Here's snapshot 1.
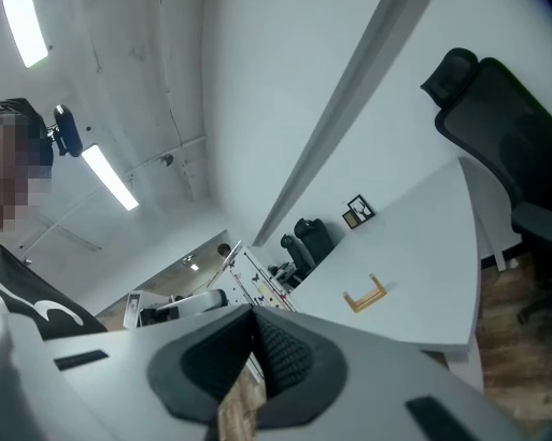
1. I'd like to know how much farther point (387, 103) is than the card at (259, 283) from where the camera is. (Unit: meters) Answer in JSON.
{"estimate_m": 0.54}
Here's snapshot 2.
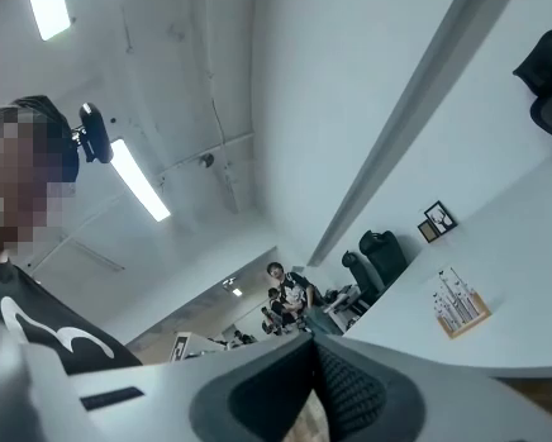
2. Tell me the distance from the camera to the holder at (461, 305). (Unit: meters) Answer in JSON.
{"estimate_m": 0.23}
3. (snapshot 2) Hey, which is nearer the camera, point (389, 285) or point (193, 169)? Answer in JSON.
{"estimate": "point (389, 285)"}
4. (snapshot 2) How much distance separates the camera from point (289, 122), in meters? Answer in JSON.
{"estimate_m": 1.68}
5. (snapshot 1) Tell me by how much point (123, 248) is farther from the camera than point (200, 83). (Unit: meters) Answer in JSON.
{"estimate_m": 1.00}
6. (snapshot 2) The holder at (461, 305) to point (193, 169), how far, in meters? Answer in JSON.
{"estimate_m": 2.88}
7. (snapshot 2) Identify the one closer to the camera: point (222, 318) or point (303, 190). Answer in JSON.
{"estimate": "point (303, 190)"}
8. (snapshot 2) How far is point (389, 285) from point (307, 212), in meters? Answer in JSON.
{"estimate_m": 1.24}
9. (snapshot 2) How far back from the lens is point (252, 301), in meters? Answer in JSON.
{"estimate_m": 4.54}
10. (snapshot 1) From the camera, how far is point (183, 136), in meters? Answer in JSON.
{"estimate_m": 1.94}
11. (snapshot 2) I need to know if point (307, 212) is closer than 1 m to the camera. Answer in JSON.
{"estimate": false}
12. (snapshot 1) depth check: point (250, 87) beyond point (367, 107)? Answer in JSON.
{"estimate": true}
